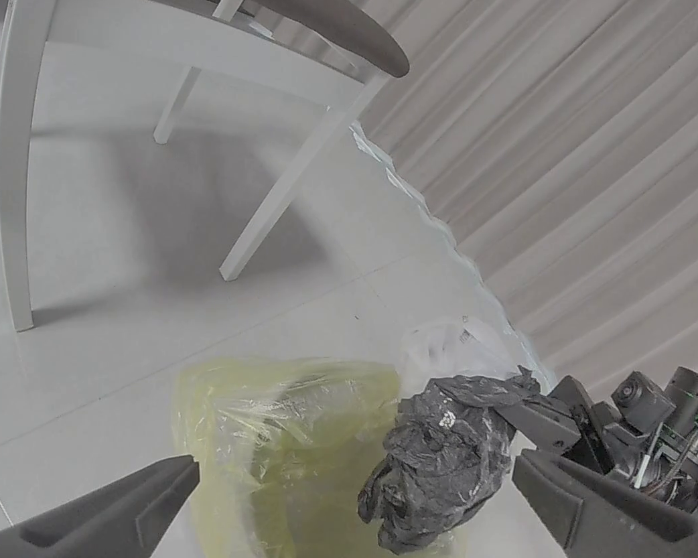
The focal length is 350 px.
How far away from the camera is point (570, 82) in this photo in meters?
1.047

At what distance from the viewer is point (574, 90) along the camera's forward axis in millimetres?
1044

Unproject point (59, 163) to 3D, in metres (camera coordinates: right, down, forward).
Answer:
(-0.509, -0.209, 0.486)

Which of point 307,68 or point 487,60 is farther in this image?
point 487,60

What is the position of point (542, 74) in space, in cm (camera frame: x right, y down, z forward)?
(74.4, -79.2, 112.3)

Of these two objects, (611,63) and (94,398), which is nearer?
(94,398)

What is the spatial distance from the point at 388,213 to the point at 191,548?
1.105m

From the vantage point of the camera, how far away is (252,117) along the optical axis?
1.011 metres

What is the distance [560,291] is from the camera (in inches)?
49.30

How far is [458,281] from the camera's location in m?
1.269

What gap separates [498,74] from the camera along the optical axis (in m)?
1.192

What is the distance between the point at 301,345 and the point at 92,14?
553mm

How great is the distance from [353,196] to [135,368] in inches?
34.14

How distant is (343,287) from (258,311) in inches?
9.80

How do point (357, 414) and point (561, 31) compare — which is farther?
point (561, 31)

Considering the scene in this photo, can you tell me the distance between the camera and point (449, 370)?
20.9 cm

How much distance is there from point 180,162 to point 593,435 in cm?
81.1

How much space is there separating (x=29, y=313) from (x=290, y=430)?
0.352 metres

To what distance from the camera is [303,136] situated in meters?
1.157

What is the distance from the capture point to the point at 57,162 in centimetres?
48.3

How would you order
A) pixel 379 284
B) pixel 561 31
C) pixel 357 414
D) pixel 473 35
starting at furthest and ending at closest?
pixel 473 35, pixel 561 31, pixel 379 284, pixel 357 414

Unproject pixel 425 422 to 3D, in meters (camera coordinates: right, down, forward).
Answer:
(0.047, 0.087, 0.199)

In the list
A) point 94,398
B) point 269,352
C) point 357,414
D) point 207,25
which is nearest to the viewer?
point 207,25
